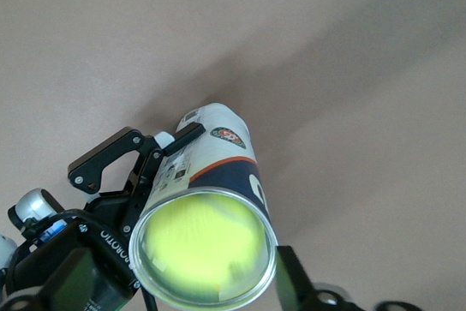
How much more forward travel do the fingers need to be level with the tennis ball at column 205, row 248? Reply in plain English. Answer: The approach depth from the fingertips to the tennis ball at column 205, row 248 is about 2.5 centimeters.
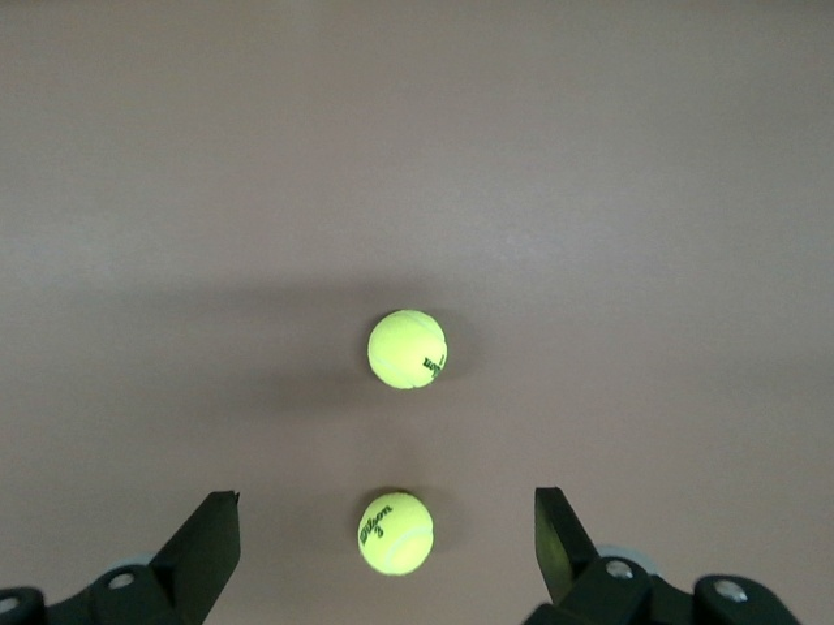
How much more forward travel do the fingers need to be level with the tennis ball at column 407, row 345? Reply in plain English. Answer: The approach depth from the fingertips to the tennis ball at column 407, row 345 is about 25.4 centimeters.
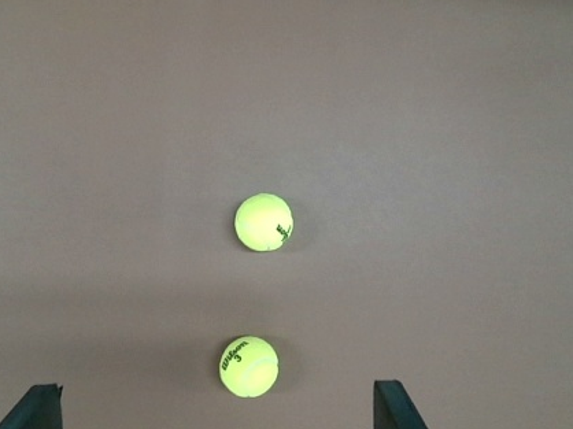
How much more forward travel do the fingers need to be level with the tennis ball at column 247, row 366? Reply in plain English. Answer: The approach depth from the fingertips to the tennis ball at column 247, row 366 is about 40.5 centimeters.
